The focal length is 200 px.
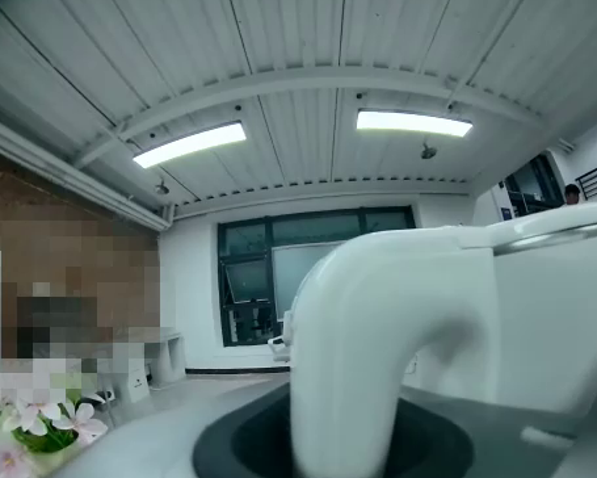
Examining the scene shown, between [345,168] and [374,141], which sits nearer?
[374,141]

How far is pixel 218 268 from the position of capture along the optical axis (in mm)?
3254

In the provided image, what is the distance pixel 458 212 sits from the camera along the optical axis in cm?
290.0

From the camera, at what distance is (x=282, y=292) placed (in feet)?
10.205

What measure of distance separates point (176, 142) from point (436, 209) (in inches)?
144.89

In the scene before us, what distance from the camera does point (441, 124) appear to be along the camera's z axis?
147.1cm

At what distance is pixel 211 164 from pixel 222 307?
7.022 ft

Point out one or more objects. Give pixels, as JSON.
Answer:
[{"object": "curved handle", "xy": [360, 374]}]

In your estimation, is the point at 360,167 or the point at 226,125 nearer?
the point at 226,125

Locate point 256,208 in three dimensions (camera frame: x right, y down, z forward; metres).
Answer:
(-0.683, -0.509, 3.285)

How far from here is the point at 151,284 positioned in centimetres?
291.2

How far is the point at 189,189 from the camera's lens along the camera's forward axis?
9.775ft

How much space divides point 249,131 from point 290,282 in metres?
2.183

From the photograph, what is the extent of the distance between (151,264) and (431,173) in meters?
4.823

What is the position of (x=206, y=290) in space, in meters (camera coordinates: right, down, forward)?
(-1.473, 0.773, 2.981)

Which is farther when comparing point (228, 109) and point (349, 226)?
point (349, 226)

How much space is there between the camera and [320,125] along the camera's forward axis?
2089 millimetres

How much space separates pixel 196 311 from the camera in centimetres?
289.5
